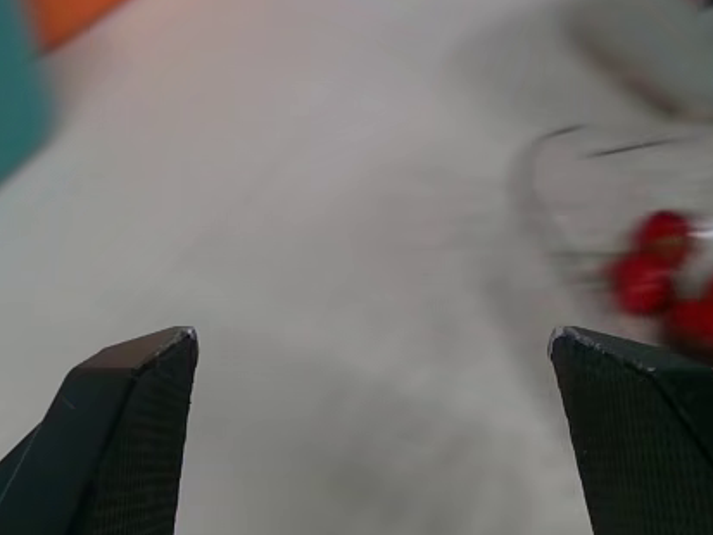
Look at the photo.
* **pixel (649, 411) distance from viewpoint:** 75mm
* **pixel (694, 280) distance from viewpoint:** 334mm
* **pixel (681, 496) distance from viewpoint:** 69mm
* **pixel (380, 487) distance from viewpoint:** 259mm
